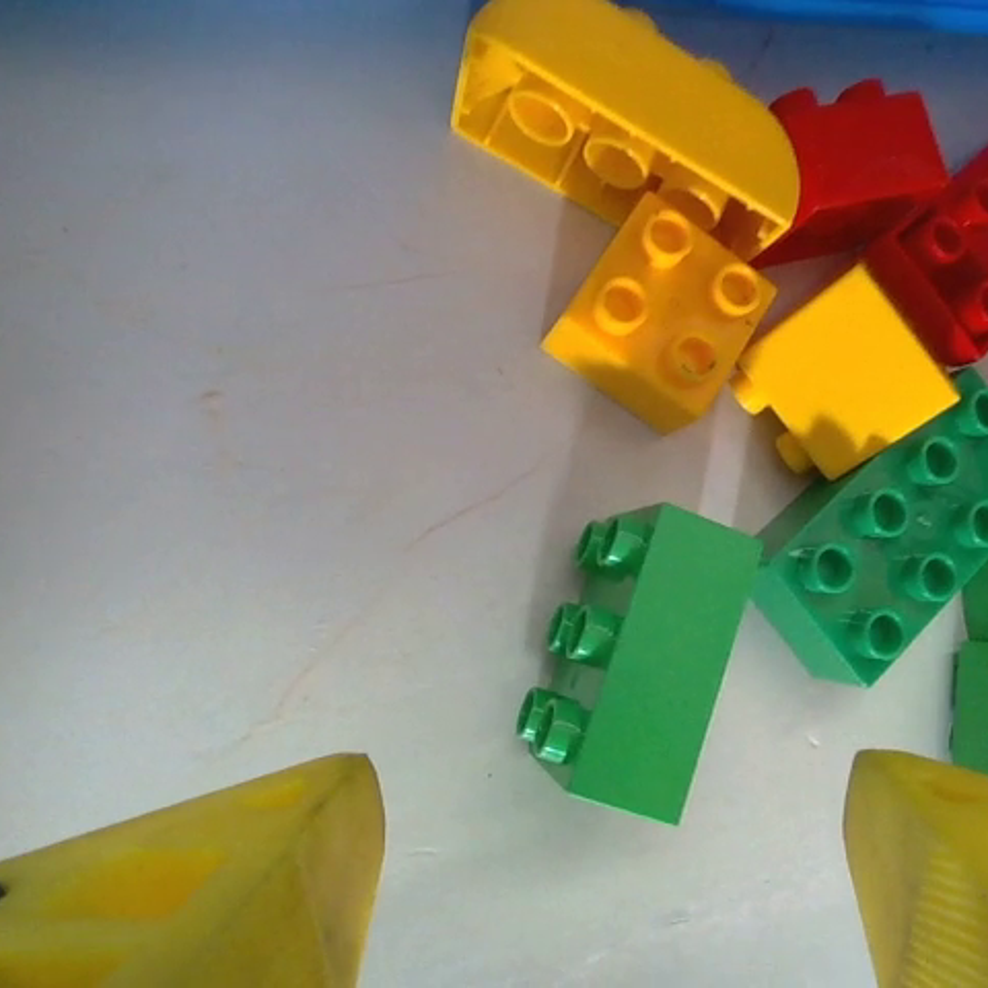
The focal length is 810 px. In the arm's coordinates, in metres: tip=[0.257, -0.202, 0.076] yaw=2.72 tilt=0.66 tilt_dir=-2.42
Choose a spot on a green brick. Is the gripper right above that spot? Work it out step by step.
Green brick: at (614, 729)
Where the gripper would land: (546, 748)
Offset right in the image ≈ 0.010 m
Offset up in the image ≈ 0.003 m
Image right, in the arm's axes = (cos(yaw), sin(yaw)) = (cos(2.72), sin(2.72)) = (-0.912, 0.409)
Image up, in the arm's axes = (-sin(yaw), cos(yaw)) = (-0.409, -0.912)
Move = offset right × image right + offset up × image up = 0.010 × (-0.912, 0.409) + 0.003 × (-0.409, -0.912) = (-0.010, 0.001) m
New position = tip + move = (0.257, -0.202) + (-0.010, 0.001) = (0.247, -0.201) m
Length of the move = √((-0.010)² + 0.001²) = 0.010 m
Lined up (within 0.02 m)? 0.010 < 0.02, so yes
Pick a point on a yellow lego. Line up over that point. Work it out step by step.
Yellow lego: at (573, 87)
Where the gripper would land: (546, 748)
Offset right in the image ≈ 0.002 m
Offset up in the image ≈ 0.107 m
Image right, in the arm's axes = (cos(yaw), sin(yaw)) = (cos(2.72), sin(2.72)) = (-0.912, 0.409)
Image up, in the arm's axes = (-sin(yaw), cos(yaw)) = (-0.409, -0.912)
Move = offset right × image right + offset up × image up = 0.002 × (-0.912, 0.409) + 0.107 × (-0.409, -0.912) = (-0.046, -0.097) m
New position = tip + move = (0.257, -0.202) + (-0.046, -0.097) = (0.211, -0.299) m
Length of the move = √((-0.046)² + (-0.097)²) = 0.107 m
Already lined up (within 0.02 m)? 0.107 ≥ 0.02, so no
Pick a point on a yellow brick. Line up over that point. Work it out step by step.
Yellow brick: at (661, 320)
Where the gripper would land: (546, 748)
Offset right in the image ≈ 0.022 m
Offset up in the image ≈ 0.073 m
Image right, in the arm's axes = (cos(yaw), sin(yaw)) = (cos(2.72), sin(2.72)) = (-0.912, 0.409)
Image up, in the arm's axes = (-sin(yaw), cos(yaw)) = (-0.409, -0.912)
Move = offset right × image right + offset up × image up = 0.022 × (-0.912, 0.409) + 0.073 × (-0.409, -0.912) = (-0.050, -0.058) m
New position = tip + move = (0.257, -0.202) + (-0.050, -0.058) = (0.207, -0.260) m
Length of the move = √((-0.050)² + (-0.058)²) = 0.077 m
Already lined up (within 0.02 m)? 0.077 ≥ 0.02, so no
